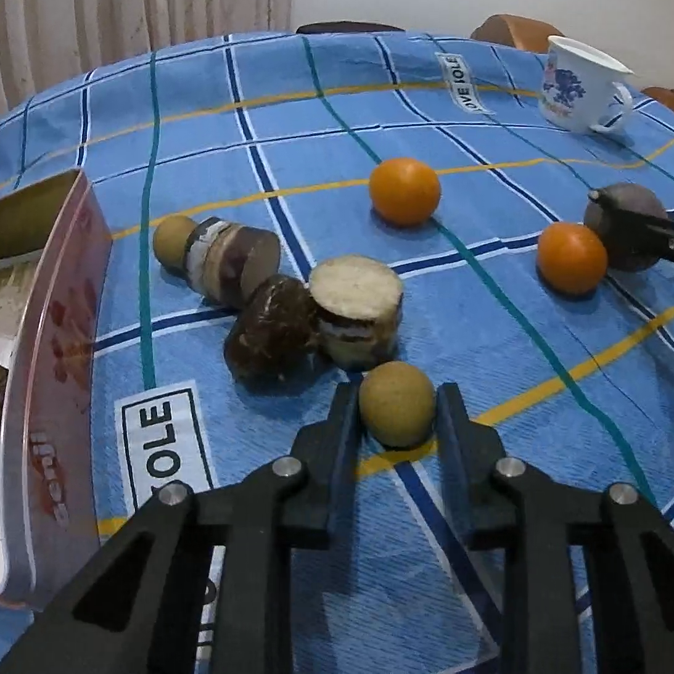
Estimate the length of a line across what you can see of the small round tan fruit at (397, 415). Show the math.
Physical span ≈ 2.9 cm
Edges: (394, 360), (400, 451)
Span in pixels = √((400 − 394)² + (451 − 360)²) = 91 px
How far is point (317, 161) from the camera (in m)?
0.24
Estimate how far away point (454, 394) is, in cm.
11.2
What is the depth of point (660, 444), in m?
0.12
